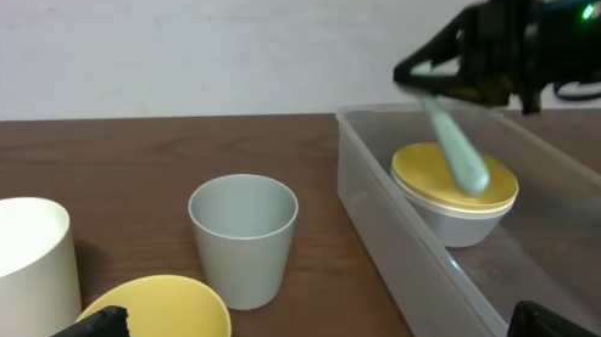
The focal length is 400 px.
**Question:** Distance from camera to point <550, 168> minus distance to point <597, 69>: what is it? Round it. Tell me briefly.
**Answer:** by 11 centimetres

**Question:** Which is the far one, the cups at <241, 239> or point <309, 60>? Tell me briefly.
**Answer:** Farther: point <309, 60>

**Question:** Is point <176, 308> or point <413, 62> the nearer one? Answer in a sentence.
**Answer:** Point <176, 308> is closer.

